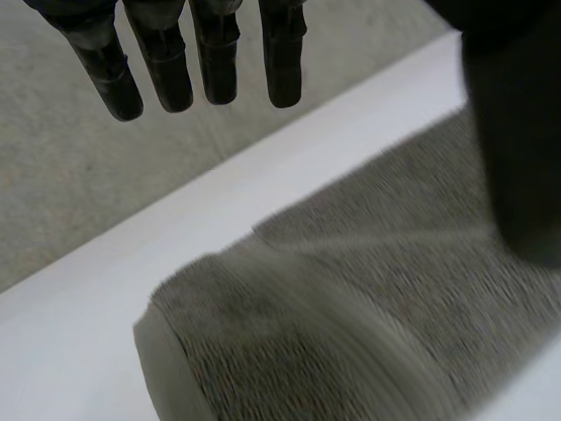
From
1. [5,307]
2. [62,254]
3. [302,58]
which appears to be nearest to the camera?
[5,307]

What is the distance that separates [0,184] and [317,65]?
0.578 meters

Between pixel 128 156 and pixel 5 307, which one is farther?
pixel 128 156

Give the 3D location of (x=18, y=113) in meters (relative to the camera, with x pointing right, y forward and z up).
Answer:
(-0.371, 0.573, 0.137)

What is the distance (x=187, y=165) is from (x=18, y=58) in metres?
0.278

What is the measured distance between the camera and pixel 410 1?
0.870 m

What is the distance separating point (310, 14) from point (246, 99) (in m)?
0.210

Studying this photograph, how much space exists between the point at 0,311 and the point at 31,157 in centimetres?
22.2

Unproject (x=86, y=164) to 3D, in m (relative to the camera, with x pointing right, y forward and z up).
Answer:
(-0.302, 0.628, 0.071)

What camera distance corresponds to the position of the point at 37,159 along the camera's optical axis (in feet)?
1.953

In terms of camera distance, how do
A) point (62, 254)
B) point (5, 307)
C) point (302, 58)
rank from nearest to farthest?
1. point (5, 307)
2. point (62, 254)
3. point (302, 58)

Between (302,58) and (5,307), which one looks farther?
(302,58)

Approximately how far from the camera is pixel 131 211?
671 millimetres

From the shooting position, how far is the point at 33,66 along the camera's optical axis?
0.571m

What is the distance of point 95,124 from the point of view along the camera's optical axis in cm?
62.2

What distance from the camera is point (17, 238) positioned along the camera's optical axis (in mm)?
604

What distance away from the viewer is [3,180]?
1.906ft

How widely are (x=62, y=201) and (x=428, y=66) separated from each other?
0.702 metres

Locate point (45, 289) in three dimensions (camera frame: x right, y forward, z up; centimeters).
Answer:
(-30.1, 51.3, -10.2)

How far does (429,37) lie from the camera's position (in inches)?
36.14

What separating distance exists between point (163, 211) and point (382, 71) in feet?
1.842

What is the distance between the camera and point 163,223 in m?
0.584

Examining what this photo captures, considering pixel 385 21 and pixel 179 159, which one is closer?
pixel 179 159
